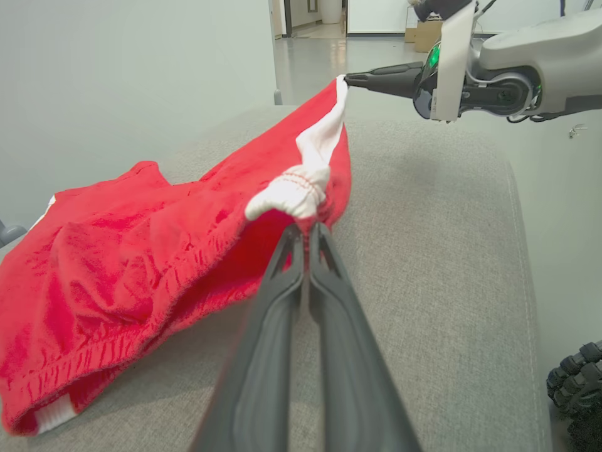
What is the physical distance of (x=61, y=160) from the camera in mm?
591

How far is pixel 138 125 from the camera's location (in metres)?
0.722

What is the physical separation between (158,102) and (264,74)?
487 millimetres

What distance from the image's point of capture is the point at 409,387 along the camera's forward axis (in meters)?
0.183

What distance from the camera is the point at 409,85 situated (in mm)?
300

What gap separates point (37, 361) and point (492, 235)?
36.1cm

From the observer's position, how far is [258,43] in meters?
1.031

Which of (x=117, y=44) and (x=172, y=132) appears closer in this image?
(x=117, y=44)

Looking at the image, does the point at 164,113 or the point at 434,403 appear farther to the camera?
the point at 164,113

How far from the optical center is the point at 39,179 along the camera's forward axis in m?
0.563

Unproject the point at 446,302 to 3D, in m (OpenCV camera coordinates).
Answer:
(0.108, 0.057, 0.232)

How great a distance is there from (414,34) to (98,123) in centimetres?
329.7

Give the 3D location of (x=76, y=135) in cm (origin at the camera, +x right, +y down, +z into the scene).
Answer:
(-45.8, -18.5, 60.2)

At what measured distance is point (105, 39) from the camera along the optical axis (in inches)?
23.71

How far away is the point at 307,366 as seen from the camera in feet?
0.611

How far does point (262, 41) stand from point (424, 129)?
819mm

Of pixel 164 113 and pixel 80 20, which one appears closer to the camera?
pixel 80 20
